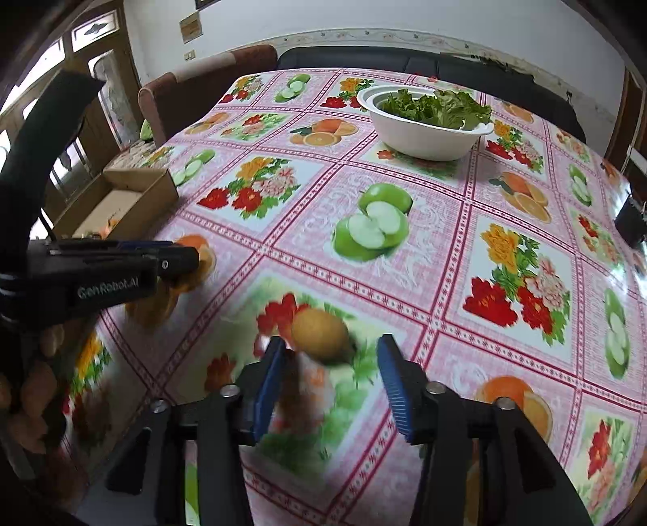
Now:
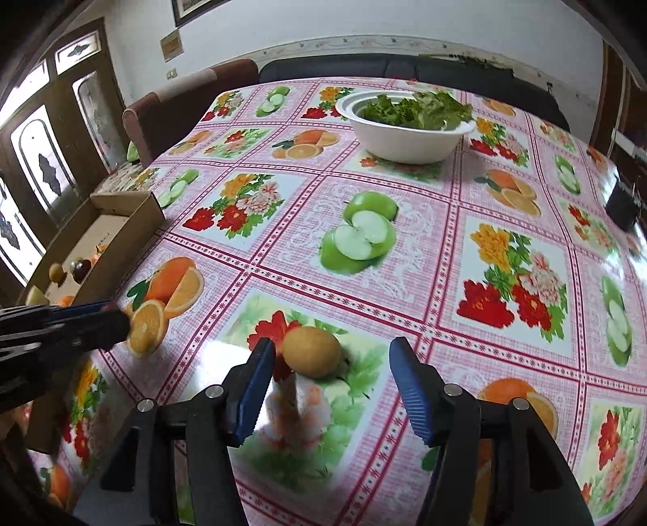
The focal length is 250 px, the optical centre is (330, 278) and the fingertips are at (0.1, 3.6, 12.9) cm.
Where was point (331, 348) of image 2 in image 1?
[339, 333]
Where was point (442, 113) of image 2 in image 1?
[461, 113]
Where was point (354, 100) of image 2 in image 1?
[375, 93]
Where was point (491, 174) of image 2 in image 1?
[506, 177]
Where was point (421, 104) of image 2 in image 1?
[442, 102]
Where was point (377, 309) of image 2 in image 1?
[386, 298]
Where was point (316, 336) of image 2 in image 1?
[324, 320]
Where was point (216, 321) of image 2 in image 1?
[226, 299]
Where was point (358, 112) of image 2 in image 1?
[379, 104]
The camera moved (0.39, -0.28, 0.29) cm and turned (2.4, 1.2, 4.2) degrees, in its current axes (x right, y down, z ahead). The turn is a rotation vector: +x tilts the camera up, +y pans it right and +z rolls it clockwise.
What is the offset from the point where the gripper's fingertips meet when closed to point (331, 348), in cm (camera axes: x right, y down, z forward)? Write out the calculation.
In image 1: (339, 333)
Lens distortion: small
With the camera's turn undone = (339, 333) rotated by (-2.4, -1.2, -4.2) degrees = (338, 343)
Parallax in x = 338 − 331 = 7 px, too small to triangulate
Estimated depth ≈ 11.5 cm
Right of the camera = (x − centre x) × depth / focal length = (331 − 330) × 11.5 / 250 = 0.0 cm
Down from the camera = (y − centre y) × depth / focal length = (348 − 278) × 11.5 / 250 = 3.2 cm
Offset = (right, down, depth) − fingertips = (0.0, 3.2, 11.5) − (0.1, 3.6, 12.9) = (-0.1, -0.4, -1.4) cm
Is that point where the fingertips would close? yes
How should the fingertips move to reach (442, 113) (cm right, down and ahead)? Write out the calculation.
In image 1: (461, 113)
Lens distortion: too large to triangulate
Estimated depth ≈ 19.0 cm
Right of the camera ≈ 11.2 cm
Down from the camera ≈ -16.4 cm
Offset = (right, down, depth) − fingertips = (11.2, -16.4, 19.0) − (0.1, 3.6, 12.9) = (11.1, -20.0, 6.1) cm
Is that point where the fingertips would close? no
